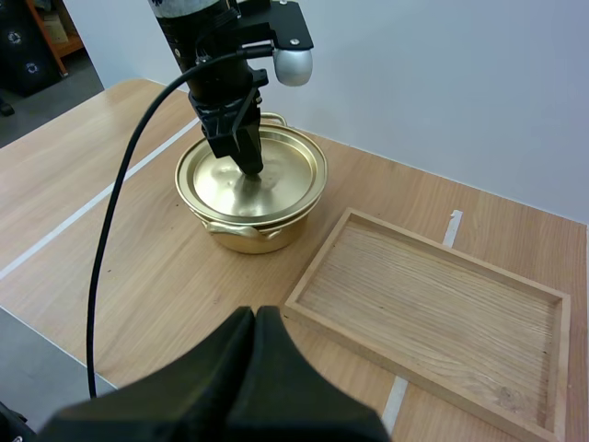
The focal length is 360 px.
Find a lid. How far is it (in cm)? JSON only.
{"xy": [224, 195], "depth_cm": 39.6}
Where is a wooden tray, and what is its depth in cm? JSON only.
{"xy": [463, 327], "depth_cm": 36.7}
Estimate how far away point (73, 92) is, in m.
2.009
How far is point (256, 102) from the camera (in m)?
0.316
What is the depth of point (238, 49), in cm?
26.4
